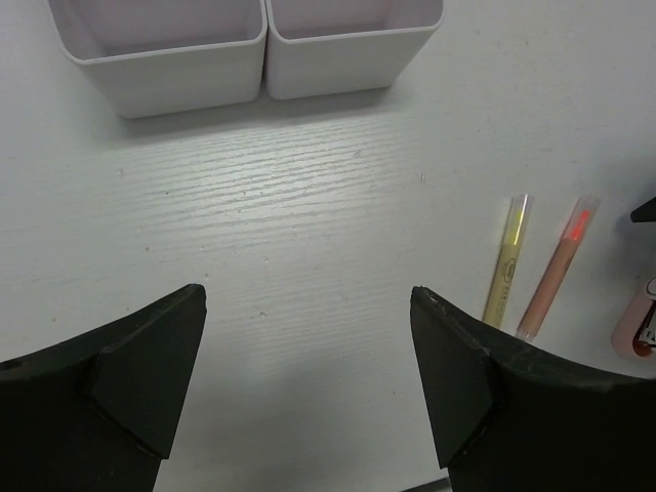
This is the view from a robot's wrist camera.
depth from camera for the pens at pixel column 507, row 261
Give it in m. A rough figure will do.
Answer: 0.28 metres
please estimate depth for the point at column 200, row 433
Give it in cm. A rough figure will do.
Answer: 24 centimetres
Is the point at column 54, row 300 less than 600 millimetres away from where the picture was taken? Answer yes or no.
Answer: Yes
